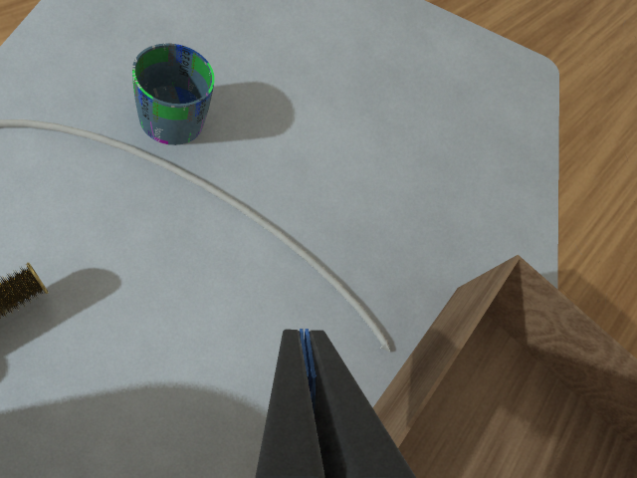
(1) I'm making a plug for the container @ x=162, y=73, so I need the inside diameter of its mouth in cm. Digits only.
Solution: 4
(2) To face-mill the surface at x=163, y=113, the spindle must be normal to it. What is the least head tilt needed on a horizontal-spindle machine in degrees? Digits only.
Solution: 1
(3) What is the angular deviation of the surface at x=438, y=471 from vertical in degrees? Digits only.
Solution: 90
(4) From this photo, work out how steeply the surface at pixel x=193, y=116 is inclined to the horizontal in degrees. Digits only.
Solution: 88
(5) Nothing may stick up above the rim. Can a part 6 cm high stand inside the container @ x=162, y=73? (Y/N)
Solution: N
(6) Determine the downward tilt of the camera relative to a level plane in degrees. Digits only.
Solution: 59
